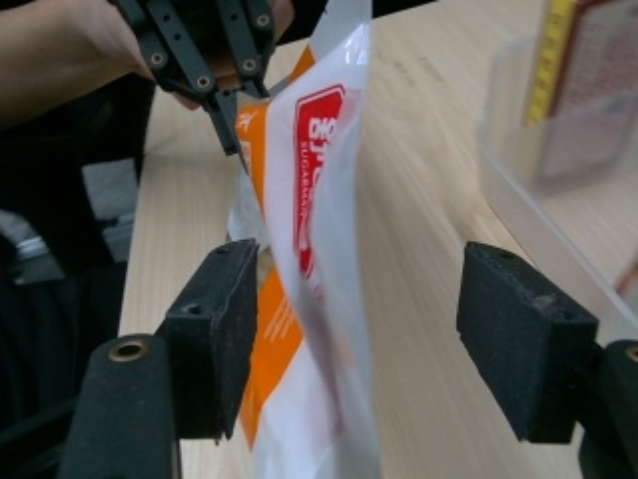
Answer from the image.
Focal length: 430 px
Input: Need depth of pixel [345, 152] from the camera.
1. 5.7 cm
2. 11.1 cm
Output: 2.
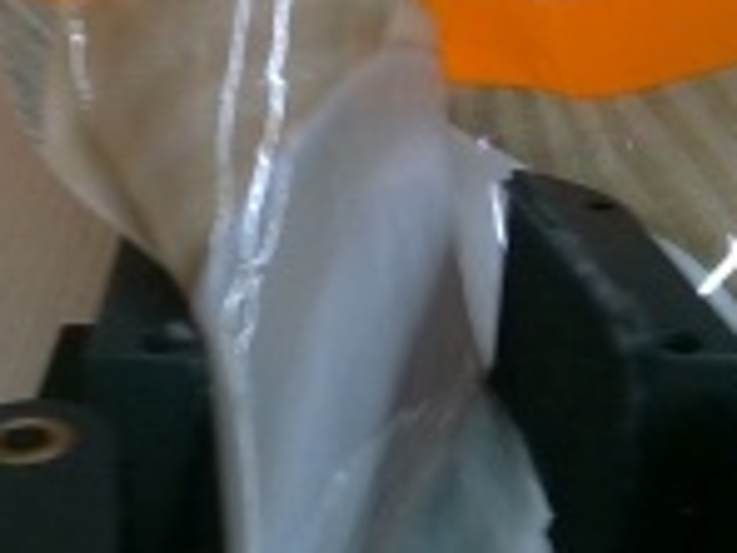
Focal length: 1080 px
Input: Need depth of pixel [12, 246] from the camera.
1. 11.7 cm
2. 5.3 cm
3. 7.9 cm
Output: 1.
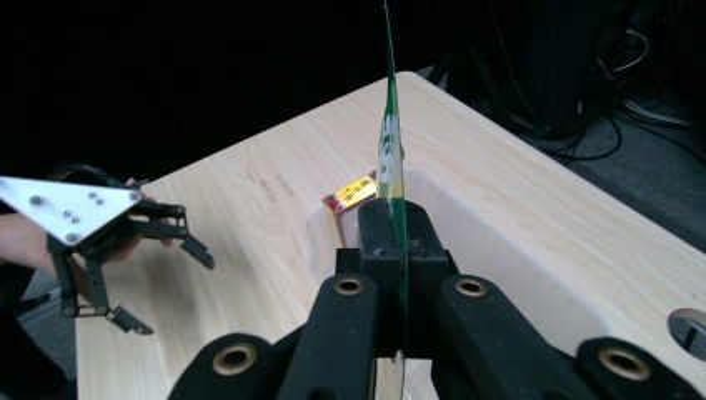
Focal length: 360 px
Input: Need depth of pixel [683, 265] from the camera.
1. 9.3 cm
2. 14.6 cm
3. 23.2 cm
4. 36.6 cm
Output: 4.
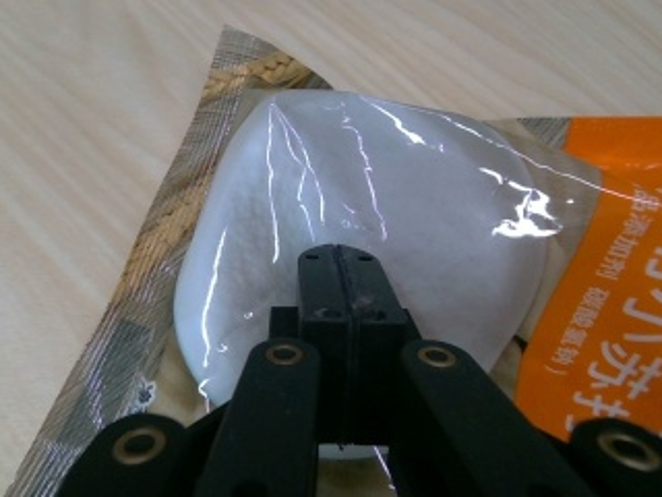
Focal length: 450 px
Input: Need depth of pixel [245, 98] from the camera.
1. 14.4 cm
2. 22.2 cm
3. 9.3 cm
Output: 1.
